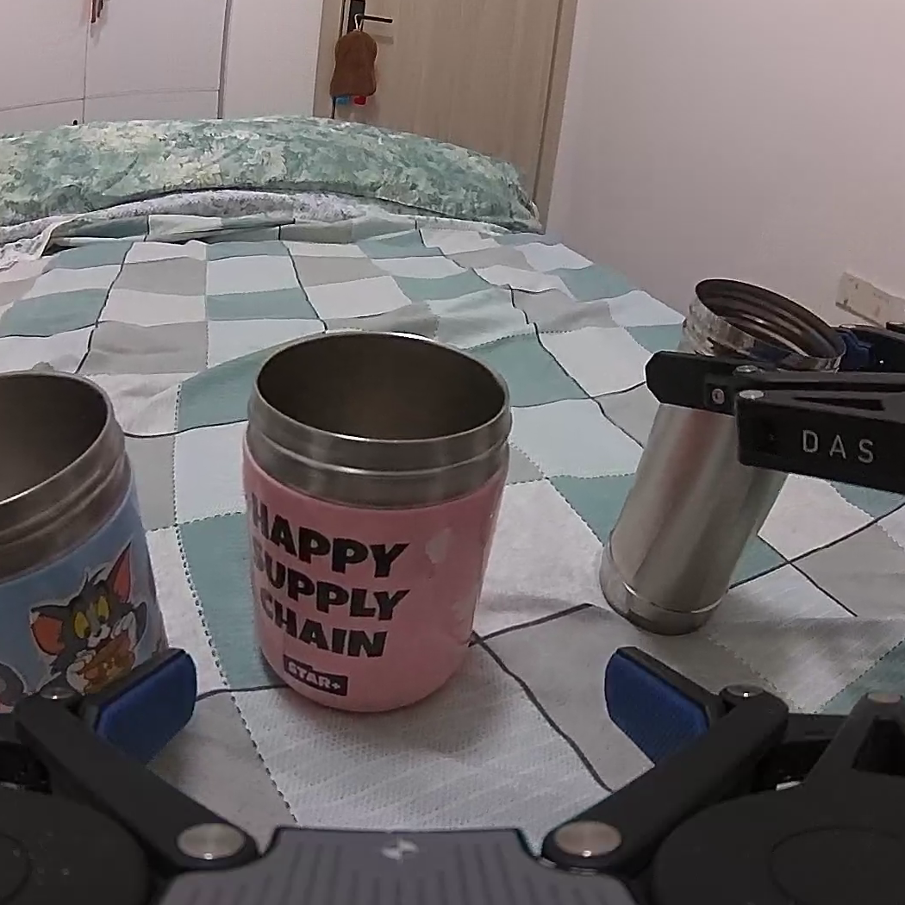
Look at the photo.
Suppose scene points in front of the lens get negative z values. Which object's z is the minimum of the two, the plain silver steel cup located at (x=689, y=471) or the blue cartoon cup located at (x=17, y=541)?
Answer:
The plain silver steel cup.
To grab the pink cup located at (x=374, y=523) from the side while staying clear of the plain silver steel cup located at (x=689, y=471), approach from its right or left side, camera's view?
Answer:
Left.
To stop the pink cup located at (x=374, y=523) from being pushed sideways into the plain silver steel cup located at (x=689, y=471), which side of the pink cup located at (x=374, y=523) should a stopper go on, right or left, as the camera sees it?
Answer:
Right.
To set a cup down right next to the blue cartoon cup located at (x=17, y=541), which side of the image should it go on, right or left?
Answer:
Left.
